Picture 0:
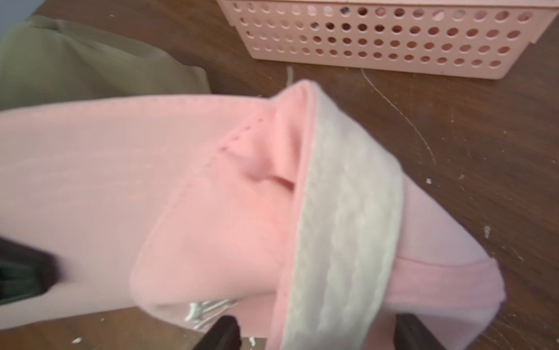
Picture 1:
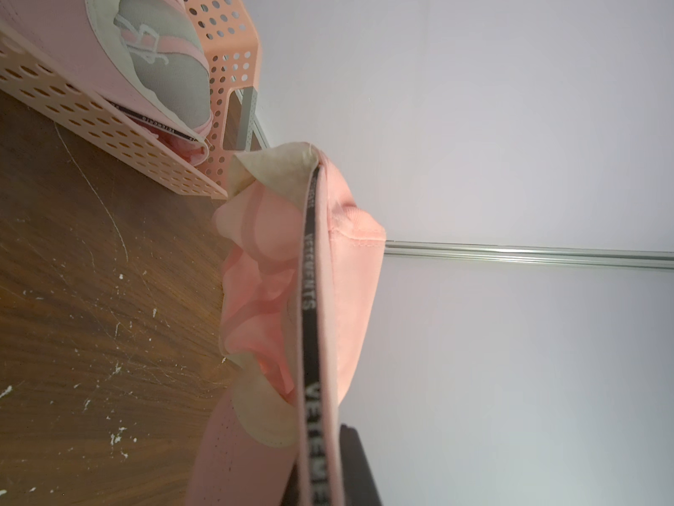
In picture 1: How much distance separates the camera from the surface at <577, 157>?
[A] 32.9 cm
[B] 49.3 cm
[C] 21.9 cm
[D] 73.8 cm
B
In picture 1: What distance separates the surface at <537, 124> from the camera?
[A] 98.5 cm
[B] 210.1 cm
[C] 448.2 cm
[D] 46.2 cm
D
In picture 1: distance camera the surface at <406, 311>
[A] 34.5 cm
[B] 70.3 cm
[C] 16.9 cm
B
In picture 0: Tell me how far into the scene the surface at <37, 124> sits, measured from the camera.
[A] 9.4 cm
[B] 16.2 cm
A
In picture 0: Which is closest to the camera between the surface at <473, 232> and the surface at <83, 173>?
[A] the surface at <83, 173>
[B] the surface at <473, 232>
A
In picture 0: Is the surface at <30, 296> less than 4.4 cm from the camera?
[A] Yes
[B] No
B
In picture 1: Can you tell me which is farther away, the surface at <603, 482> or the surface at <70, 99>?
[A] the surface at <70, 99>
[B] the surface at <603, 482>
B
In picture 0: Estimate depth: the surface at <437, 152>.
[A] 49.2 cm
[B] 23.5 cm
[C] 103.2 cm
B
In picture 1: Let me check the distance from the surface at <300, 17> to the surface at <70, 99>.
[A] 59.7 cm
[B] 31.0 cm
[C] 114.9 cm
B
